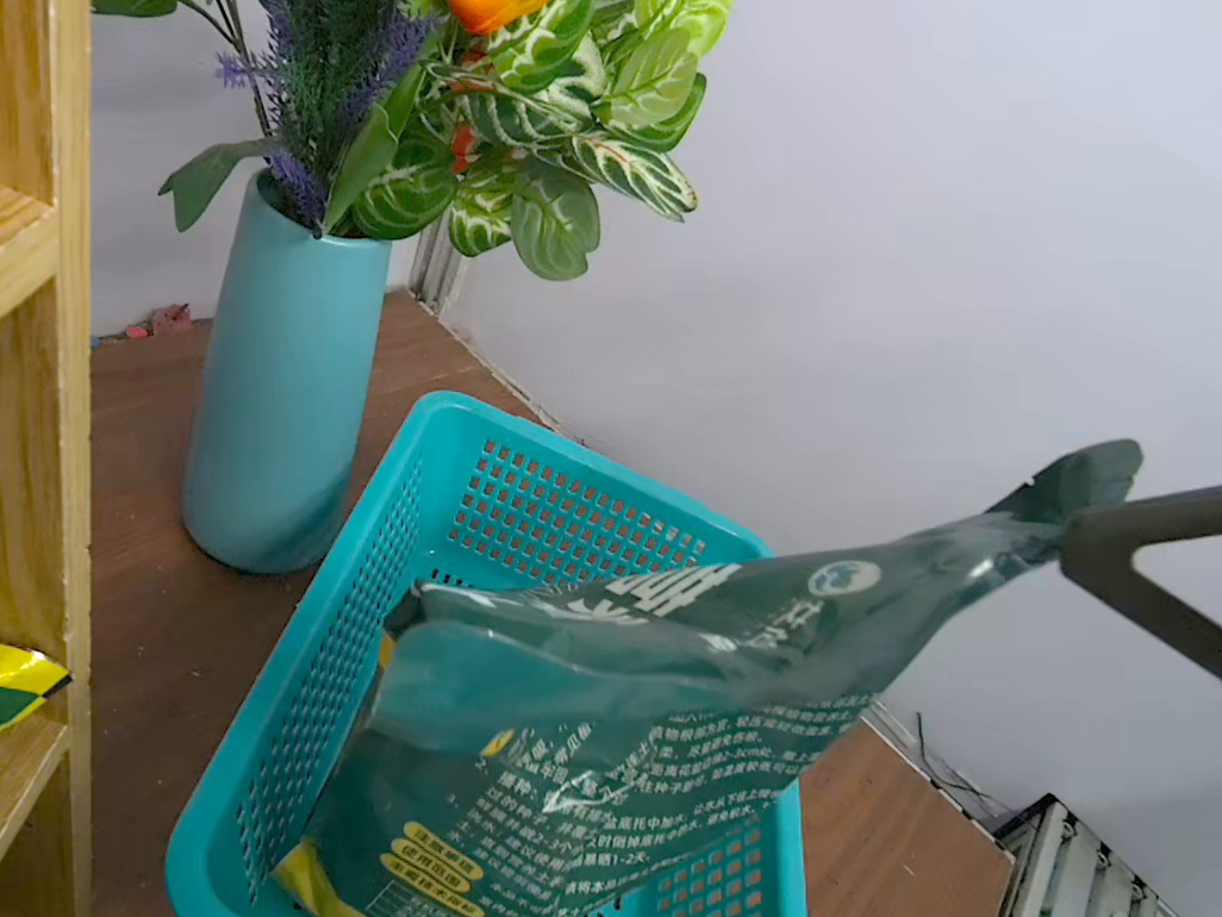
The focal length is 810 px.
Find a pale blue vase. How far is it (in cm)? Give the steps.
Position in the image: (297, 314)
Edges: (205, 365), (366, 398)
Span in pixels = √((366 - 205)² + (398 - 365)²) = 164 px
Physical span ≈ 8.7 cm
Distance from the camera = focal length · physical span / span in pixels = 810 · 8.7 / 164 = 43.0 cm
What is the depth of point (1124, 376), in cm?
52.2
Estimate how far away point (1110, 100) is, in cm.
48.6
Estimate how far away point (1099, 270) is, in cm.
51.4
